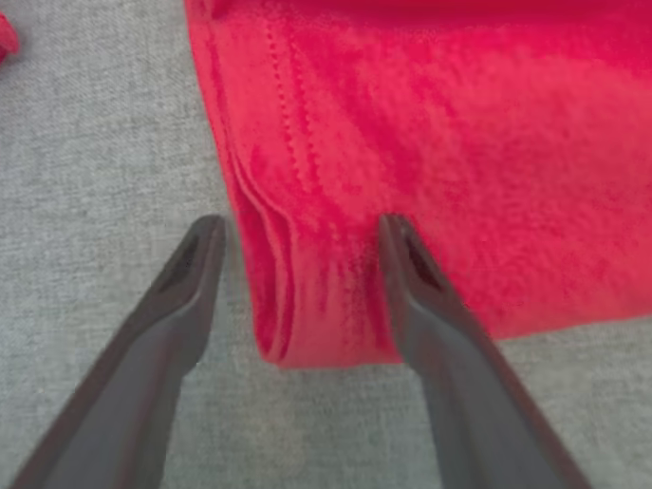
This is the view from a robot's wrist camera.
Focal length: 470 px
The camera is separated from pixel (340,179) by 4.1 inches.
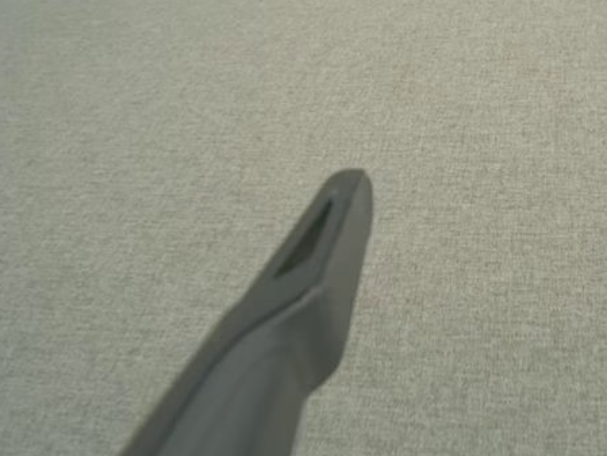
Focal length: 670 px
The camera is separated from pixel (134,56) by 16.4 inches.
